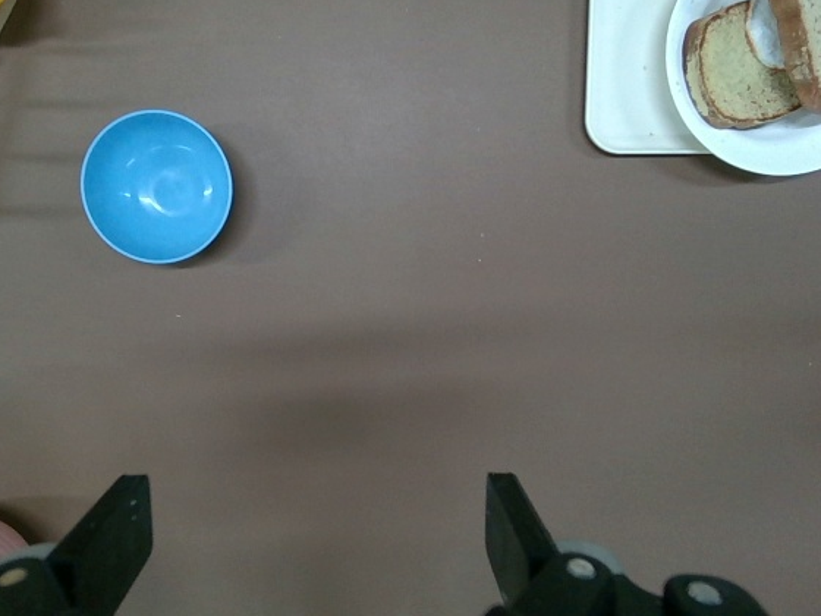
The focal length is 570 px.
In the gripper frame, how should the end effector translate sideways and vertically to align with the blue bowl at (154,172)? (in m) Go 0.182 meters to the left and 0.122 meters up.
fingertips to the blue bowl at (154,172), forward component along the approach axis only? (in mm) Still 386 millimeters.
